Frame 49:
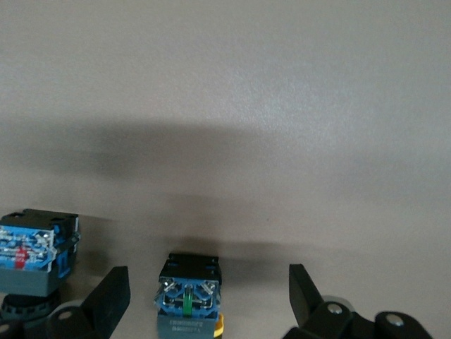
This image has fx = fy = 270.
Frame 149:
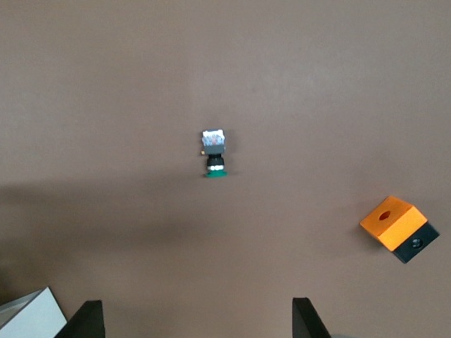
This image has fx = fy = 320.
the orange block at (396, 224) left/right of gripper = Right
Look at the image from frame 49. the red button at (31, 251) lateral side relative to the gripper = Left
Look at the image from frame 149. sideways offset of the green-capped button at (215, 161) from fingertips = 0.8 cm to the right
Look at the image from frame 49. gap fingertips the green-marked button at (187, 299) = 2.1 cm
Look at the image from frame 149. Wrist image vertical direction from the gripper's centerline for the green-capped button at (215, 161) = Up
